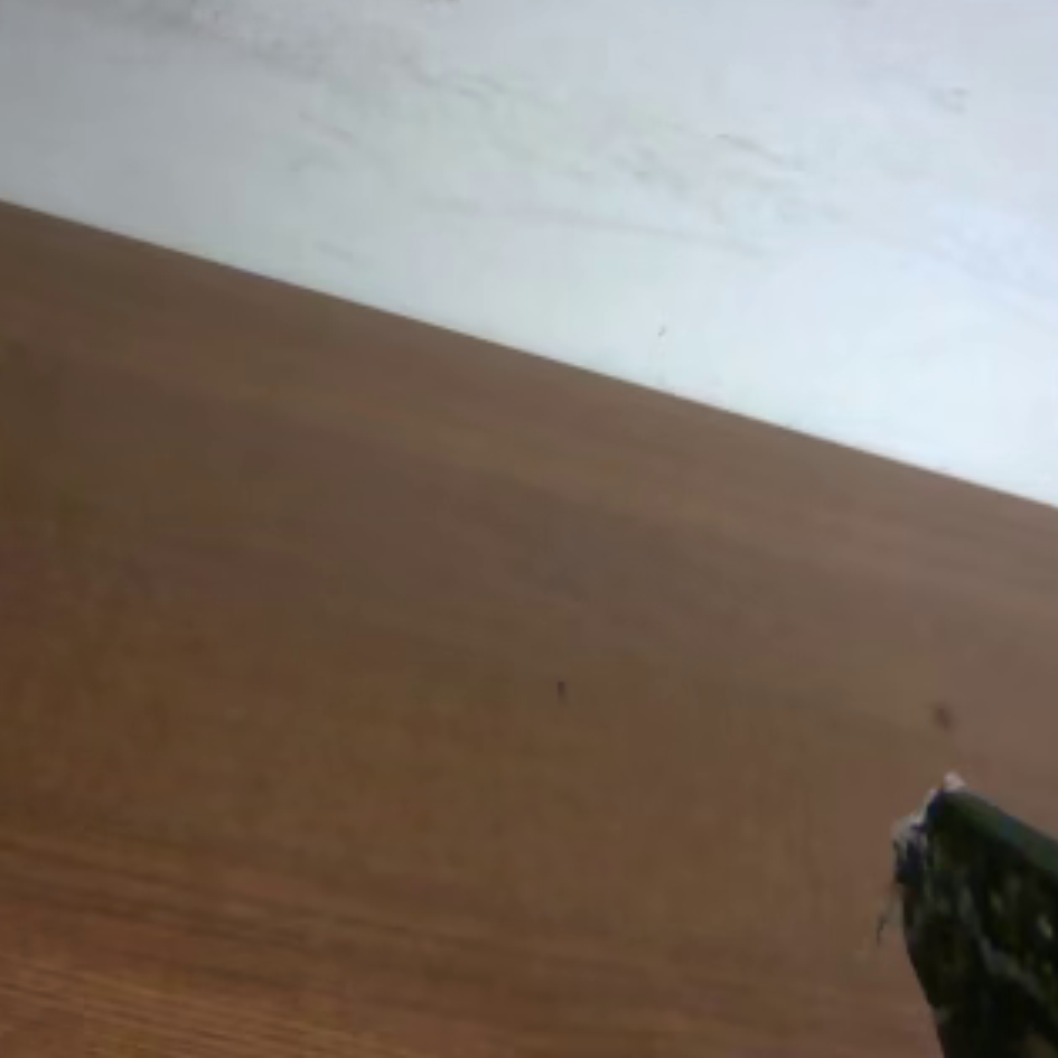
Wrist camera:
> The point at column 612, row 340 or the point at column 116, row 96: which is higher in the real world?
The point at column 116, row 96.
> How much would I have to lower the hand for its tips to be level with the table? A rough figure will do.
17 cm.
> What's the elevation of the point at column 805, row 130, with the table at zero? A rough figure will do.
16 cm.
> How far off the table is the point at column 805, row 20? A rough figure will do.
21 cm.
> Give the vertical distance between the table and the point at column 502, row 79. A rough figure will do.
14 cm.
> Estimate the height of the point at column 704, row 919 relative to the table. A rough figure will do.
0 cm.
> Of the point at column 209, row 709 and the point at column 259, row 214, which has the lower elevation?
The point at column 209, row 709.
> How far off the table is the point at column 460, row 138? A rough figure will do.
10 cm.
